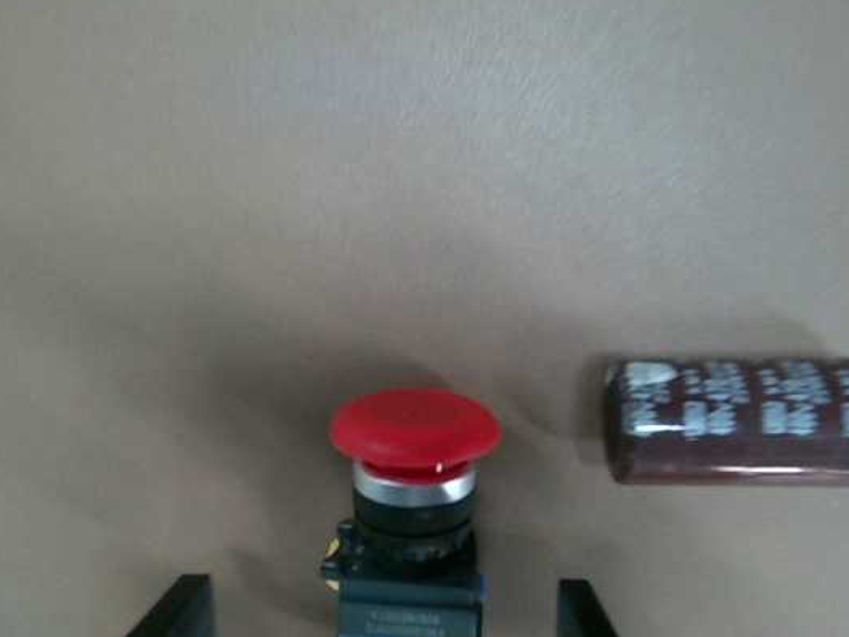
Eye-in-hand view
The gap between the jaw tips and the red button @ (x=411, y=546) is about 3 centimetres.
